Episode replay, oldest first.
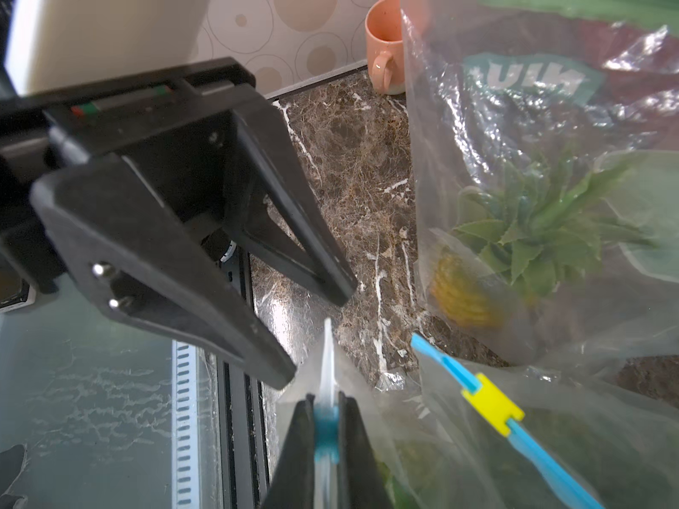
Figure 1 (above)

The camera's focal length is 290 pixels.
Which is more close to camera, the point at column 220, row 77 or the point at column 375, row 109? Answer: The point at column 220, row 77.
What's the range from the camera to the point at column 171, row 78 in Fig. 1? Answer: 9.9cm.
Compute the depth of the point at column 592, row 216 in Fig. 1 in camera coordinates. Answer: 16.9cm.
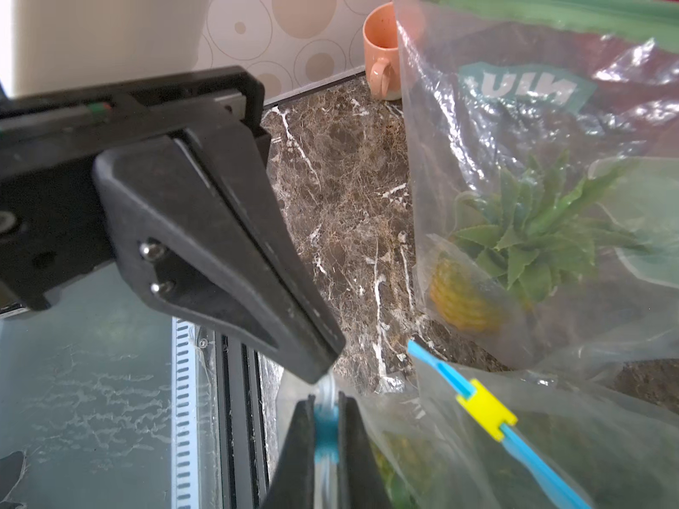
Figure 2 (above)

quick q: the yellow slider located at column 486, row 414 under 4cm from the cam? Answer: No.
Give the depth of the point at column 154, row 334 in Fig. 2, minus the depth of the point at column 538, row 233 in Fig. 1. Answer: 23.3cm.
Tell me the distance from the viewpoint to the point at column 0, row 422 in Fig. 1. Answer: 41.3cm.
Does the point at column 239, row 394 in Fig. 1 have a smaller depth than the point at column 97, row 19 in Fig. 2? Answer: No.
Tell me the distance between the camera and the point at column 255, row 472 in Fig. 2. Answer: 35.3cm.
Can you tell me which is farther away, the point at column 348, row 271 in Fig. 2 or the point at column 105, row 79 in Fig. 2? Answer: The point at column 348, row 271 in Fig. 2.
